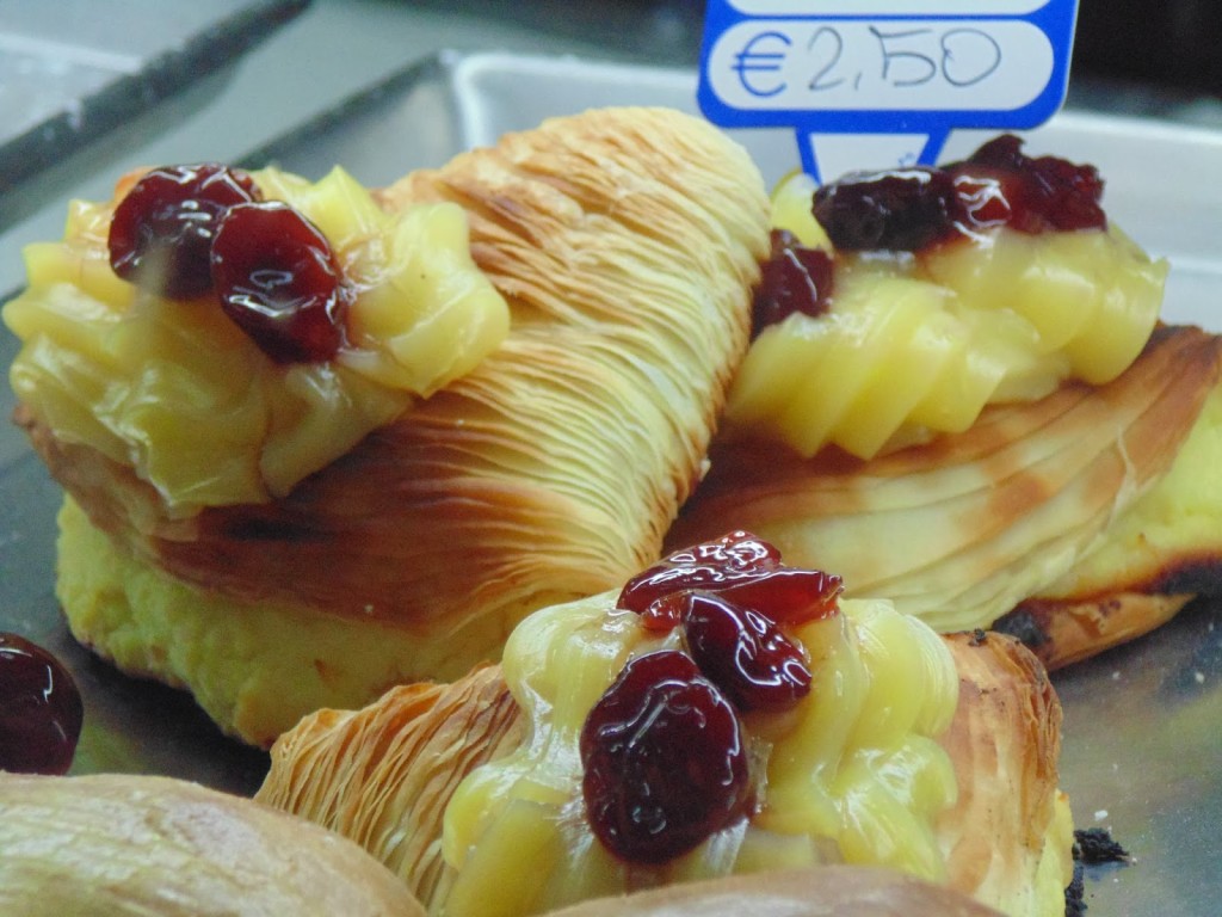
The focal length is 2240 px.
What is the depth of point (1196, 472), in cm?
36.0
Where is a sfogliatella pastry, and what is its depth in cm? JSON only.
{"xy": [377, 402], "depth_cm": 30.7}
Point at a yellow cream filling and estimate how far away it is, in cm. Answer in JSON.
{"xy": [944, 333], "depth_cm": 33.9}
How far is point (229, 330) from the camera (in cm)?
30.4
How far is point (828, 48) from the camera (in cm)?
36.8
